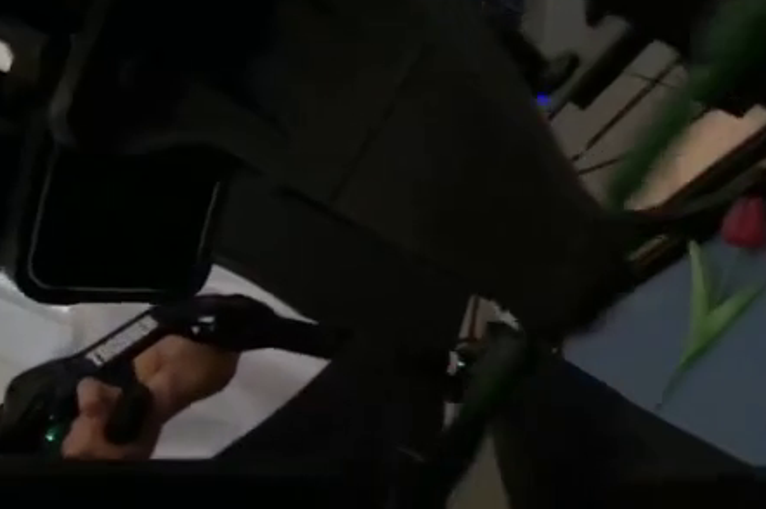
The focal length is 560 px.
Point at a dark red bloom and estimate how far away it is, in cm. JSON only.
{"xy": [744, 229], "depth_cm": 48.7}
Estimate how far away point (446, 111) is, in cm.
7.9
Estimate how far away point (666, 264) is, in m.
0.598
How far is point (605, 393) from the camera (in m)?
0.076
